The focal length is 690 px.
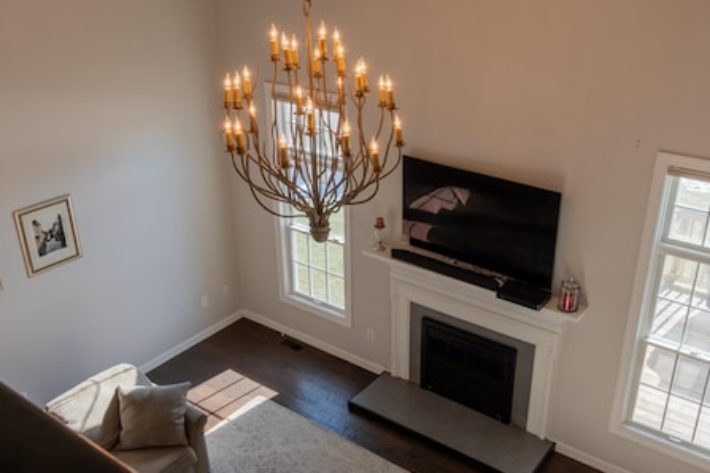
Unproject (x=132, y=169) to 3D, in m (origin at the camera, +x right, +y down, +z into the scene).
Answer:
(-1.98, -0.60, 6.26)

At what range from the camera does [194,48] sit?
649cm

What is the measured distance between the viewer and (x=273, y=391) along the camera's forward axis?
21.7 feet

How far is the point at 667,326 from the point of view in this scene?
16.3 ft

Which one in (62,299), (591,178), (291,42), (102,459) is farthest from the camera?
(62,299)

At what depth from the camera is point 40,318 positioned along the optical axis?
5823mm

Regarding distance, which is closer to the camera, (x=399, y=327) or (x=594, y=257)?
(x=594, y=257)

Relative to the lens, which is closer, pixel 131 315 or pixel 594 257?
pixel 594 257

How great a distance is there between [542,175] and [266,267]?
338cm

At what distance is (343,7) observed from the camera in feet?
18.6

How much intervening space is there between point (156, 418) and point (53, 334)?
1530 mm

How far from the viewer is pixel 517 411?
5.87m

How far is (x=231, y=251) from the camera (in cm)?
753

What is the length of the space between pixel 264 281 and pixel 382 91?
15.2ft

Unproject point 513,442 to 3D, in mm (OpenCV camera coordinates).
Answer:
(1339, 1734, 5702)

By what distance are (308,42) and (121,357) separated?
4389mm

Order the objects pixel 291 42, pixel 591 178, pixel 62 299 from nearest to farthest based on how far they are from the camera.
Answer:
pixel 291 42 → pixel 591 178 → pixel 62 299

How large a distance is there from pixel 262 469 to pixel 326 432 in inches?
25.9

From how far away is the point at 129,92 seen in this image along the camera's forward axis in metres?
6.06

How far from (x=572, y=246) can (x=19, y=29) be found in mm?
4402

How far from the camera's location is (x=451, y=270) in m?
5.68

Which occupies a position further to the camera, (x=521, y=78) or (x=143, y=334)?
(x=143, y=334)

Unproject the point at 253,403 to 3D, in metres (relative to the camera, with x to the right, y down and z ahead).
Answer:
(-0.94, 1.56, 6.41)
